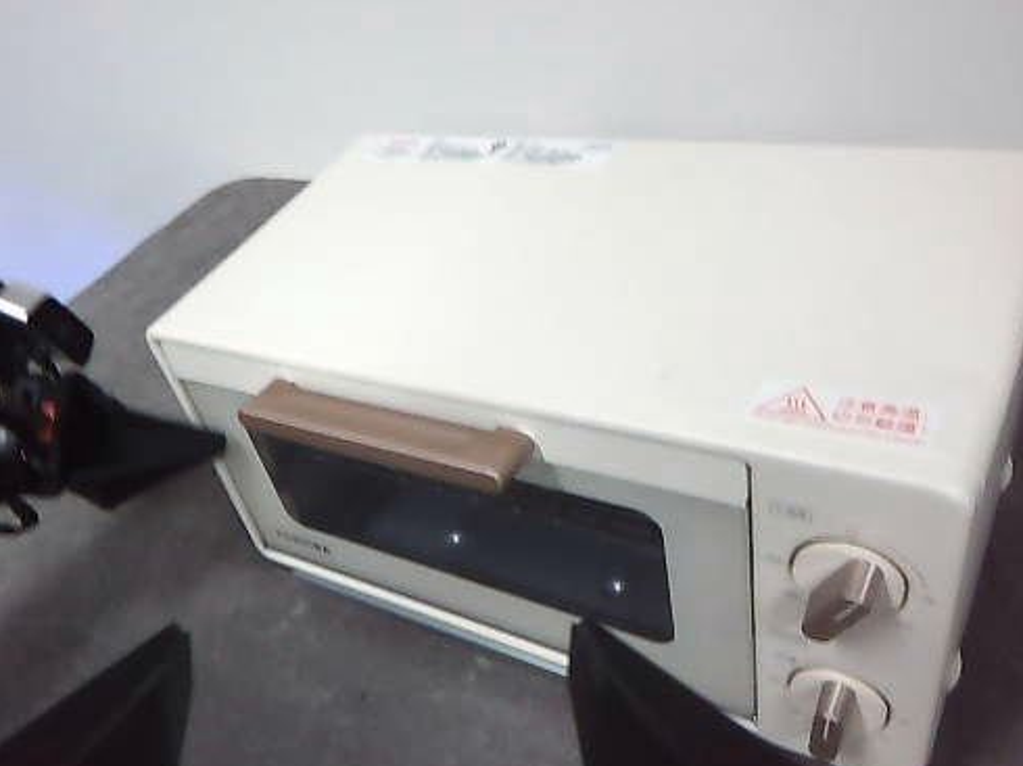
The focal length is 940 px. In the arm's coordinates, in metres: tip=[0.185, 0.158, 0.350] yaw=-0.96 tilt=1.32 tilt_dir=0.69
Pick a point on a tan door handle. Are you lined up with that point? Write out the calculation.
Tan door handle: at (466, 456)
Going straight down, the gripper lands: below the picture
Offset right in the picture ≈ -0.004 m
Offset up in the picture ≈ 0.203 m
Picture right, in the arm's axes = (cos(yaw), sin(yaw)) = (cos(-0.96), sin(-0.96)) = (0.574, -0.819)
Picture up, in the arm's axes = (-sin(yaw), cos(yaw)) = (0.819, 0.574)
Move = offset right × picture right + offset up × picture up = -0.004 × (0.574, -0.819) + 0.203 × (0.819, 0.574) = (0.164, 0.120) m
Goal = tip + move = (0.185, 0.158) + (0.164, 0.120) = (0.349, 0.278) m
Length of the move = √(0.164² + 0.120²) = 0.203 m
Lined up (within 0.02 m)? 0.203 ≥ 0.02, so no
